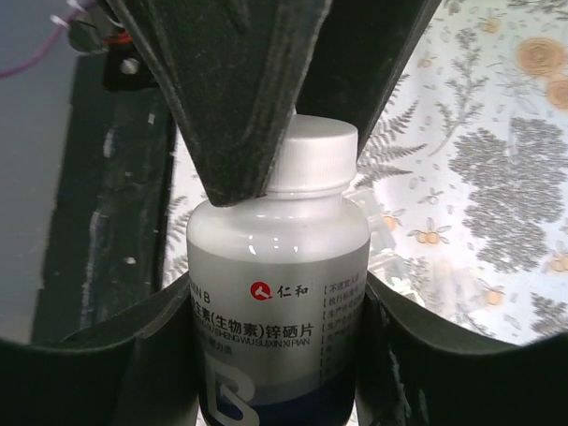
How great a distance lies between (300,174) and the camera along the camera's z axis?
7.9 centimetres

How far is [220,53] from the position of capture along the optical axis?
0.066 metres

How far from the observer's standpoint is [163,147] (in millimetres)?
370

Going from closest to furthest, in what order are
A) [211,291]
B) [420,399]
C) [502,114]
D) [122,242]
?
[420,399] < [211,291] < [502,114] < [122,242]

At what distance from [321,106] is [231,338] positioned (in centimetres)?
7.0

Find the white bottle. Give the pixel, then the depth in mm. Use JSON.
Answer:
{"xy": [278, 273], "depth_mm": 80}

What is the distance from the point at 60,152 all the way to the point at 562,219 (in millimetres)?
473

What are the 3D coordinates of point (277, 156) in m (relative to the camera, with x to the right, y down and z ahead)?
(-0.001, -0.011, 0.075)

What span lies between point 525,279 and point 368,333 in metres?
0.226

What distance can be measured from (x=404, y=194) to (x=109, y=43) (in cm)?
37.0

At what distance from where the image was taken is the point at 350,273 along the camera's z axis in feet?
0.289

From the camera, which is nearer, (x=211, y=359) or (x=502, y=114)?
(x=211, y=359)

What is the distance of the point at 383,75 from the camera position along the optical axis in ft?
0.321

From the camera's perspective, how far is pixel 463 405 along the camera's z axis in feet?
0.179

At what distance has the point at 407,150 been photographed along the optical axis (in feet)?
1.036

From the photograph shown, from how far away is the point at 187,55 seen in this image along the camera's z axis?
70 millimetres

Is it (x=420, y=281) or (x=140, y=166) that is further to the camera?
(x=140, y=166)

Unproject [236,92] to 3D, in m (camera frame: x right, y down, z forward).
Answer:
(-0.009, -0.022, 0.067)
